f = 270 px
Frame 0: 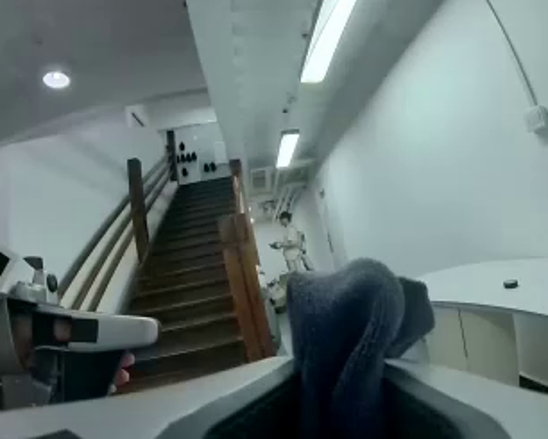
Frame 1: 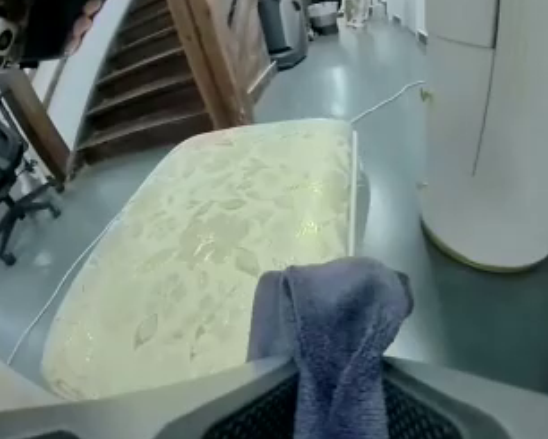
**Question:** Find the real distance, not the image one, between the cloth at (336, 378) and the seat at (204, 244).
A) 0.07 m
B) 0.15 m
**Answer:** B) 0.15 m

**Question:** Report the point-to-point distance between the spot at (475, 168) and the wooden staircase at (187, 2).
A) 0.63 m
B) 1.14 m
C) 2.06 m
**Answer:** B) 1.14 m

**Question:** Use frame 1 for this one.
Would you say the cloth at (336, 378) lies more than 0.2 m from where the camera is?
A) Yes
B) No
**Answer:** B) No

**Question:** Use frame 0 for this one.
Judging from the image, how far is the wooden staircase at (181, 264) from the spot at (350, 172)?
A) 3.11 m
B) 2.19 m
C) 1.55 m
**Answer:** B) 2.19 m

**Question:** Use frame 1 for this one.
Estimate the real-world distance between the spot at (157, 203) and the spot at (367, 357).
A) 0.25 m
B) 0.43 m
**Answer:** A) 0.25 m

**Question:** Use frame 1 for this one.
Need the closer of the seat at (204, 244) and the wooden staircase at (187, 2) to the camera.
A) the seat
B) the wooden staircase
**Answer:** A) the seat

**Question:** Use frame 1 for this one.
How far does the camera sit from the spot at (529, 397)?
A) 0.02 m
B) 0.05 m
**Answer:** B) 0.05 m

